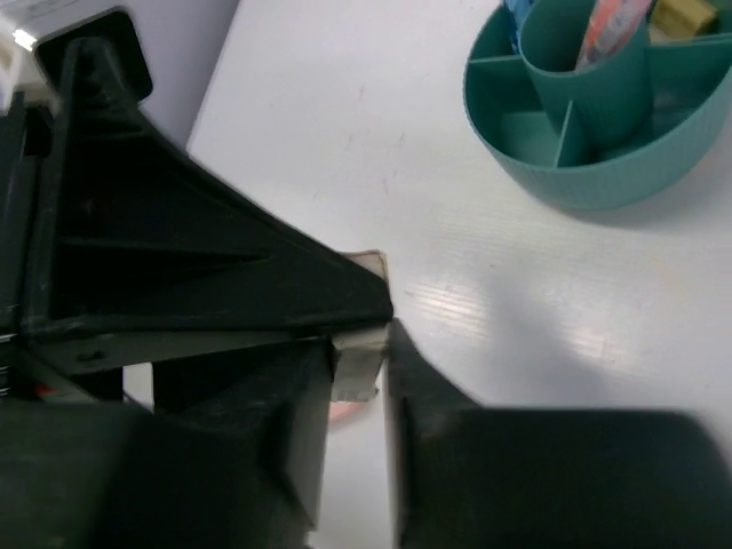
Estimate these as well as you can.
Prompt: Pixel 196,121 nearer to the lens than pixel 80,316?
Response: no

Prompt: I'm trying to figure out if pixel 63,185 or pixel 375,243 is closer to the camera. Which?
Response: pixel 63,185

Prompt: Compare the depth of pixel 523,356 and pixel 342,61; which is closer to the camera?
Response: pixel 523,356

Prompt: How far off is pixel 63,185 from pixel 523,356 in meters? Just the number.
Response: 0.297

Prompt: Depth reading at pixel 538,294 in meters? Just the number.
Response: 0.332

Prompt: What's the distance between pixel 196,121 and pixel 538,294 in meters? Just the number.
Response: 0.561

